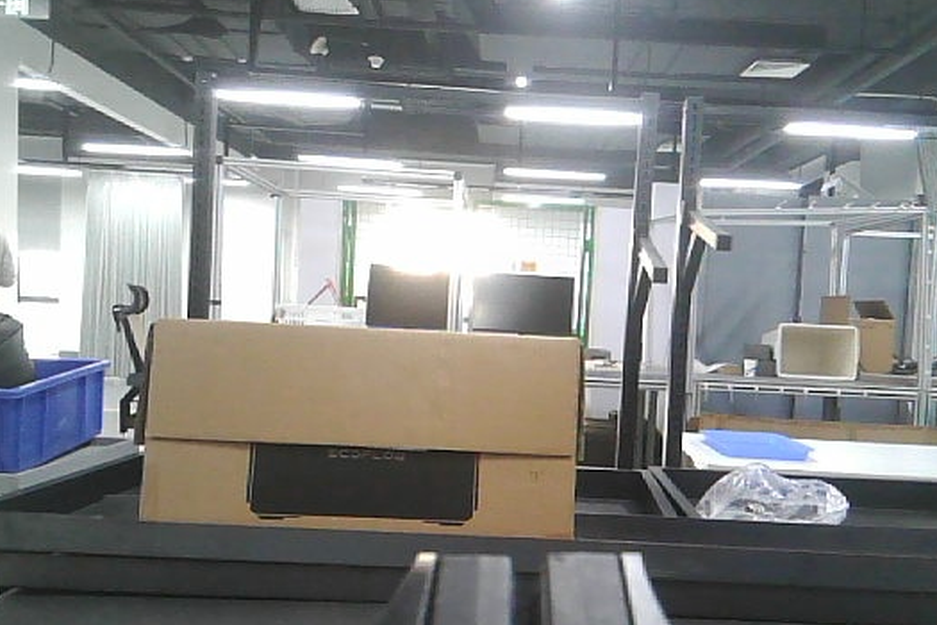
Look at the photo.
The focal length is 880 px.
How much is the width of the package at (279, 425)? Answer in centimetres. approximately 22 centimeters
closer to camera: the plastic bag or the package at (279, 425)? the package
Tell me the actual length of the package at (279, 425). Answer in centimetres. approximately 46 centimeters
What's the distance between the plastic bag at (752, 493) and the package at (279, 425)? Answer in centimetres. approximately 107 centimeters
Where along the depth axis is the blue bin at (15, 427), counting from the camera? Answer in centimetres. approximately 161 centimeters
